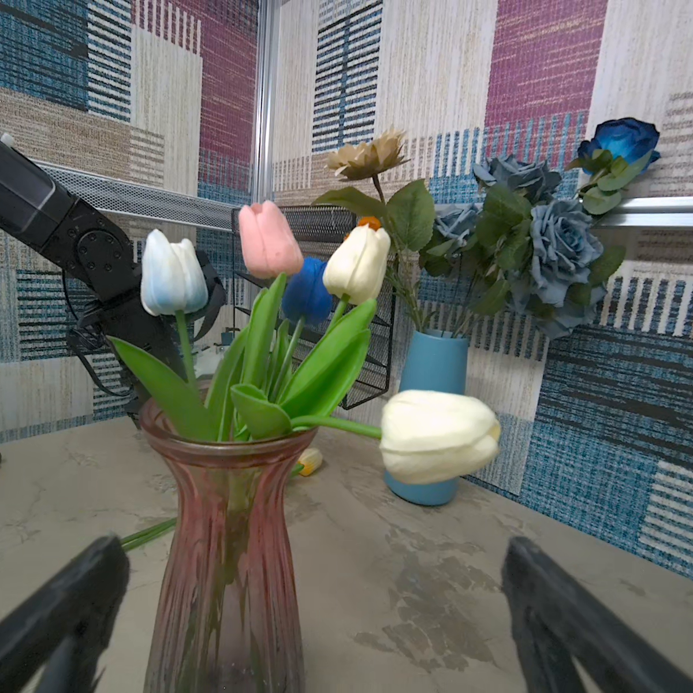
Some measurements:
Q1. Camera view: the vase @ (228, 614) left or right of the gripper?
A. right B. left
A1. B.

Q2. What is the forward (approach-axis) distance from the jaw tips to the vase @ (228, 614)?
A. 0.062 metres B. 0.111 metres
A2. A.

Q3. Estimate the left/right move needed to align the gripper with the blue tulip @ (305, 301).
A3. left: 0.002 metres

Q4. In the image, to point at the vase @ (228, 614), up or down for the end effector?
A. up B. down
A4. B.

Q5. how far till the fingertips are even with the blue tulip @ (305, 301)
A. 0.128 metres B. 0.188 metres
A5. B.

